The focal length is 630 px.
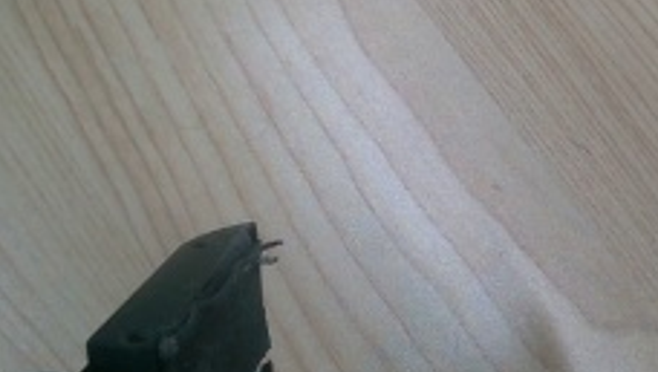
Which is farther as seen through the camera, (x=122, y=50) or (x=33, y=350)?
(x=122, y=50)

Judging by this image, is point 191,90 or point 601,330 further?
point 191,90

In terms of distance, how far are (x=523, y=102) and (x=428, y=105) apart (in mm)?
24

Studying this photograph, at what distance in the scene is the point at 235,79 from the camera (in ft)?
0.517

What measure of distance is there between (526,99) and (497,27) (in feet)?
0.071

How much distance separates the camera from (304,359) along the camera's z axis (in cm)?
13.4

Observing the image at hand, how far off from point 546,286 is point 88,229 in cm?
10.3

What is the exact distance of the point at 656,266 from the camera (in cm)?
13.8

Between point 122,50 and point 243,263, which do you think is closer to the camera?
point 243,263

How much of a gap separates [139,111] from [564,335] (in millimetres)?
111

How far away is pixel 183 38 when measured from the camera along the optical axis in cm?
16.2

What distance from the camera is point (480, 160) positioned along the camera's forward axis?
0.488ft

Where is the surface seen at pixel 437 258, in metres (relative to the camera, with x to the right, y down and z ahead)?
(0.025, 0.016, 0.141)

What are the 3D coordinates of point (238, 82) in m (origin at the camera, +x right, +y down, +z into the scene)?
(-0.021, -0.025, 0.157)

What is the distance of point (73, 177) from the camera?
149 millimetres

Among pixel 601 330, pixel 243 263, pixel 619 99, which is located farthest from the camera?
pixel 619 99

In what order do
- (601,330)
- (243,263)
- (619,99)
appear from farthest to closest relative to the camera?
1. (619,99)
2. (601,330)
3. (243,263)

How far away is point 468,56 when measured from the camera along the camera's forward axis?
15.9cm

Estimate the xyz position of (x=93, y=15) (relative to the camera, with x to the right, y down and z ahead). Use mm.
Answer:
(-56, -41, 164)

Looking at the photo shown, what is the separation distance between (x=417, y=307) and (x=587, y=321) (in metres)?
0.039

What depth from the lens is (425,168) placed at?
0.148m

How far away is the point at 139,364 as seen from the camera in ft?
0.223

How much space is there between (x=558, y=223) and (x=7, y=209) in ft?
0.405
